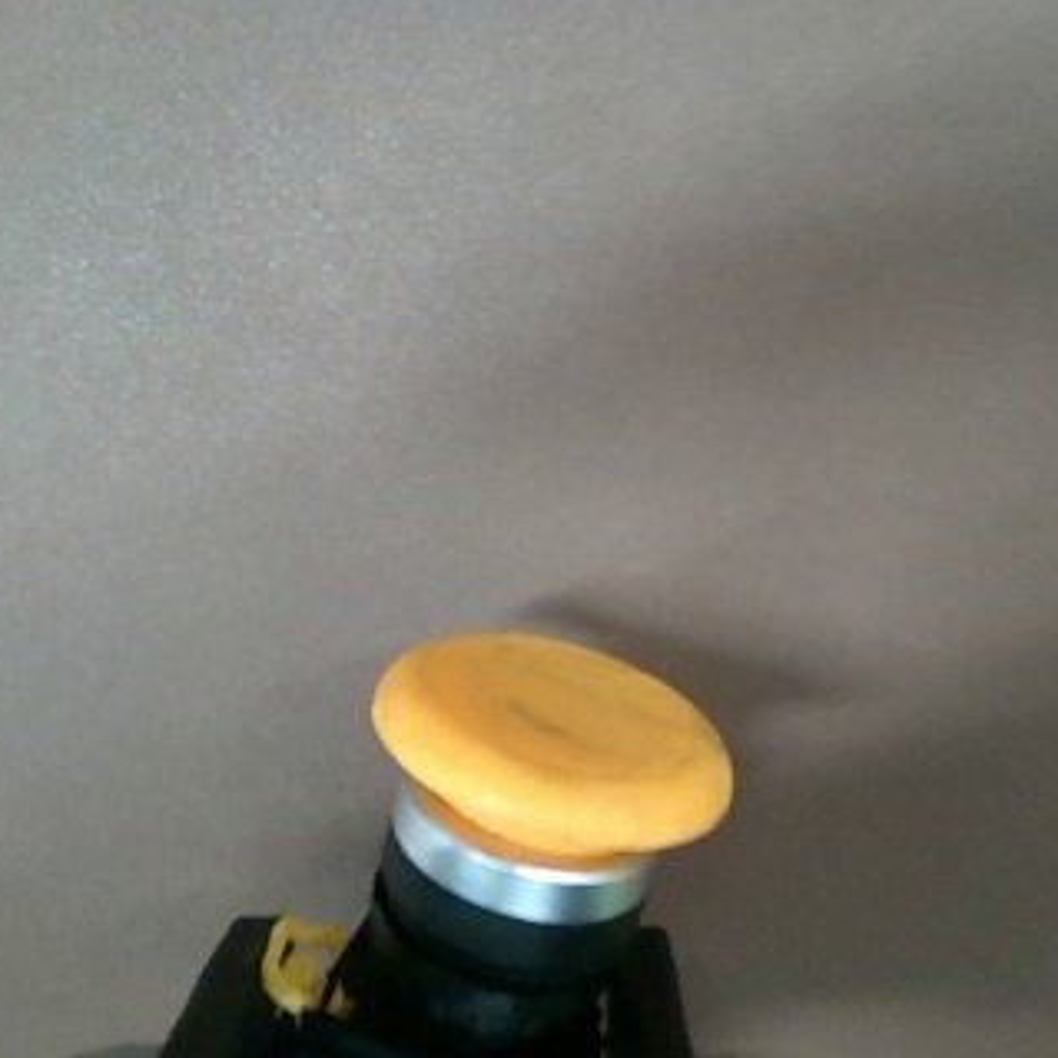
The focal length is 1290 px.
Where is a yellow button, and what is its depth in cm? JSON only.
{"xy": [545, 741], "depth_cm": 12.8}
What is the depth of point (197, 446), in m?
0.170
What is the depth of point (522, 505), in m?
0.164
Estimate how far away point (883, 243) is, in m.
0.149
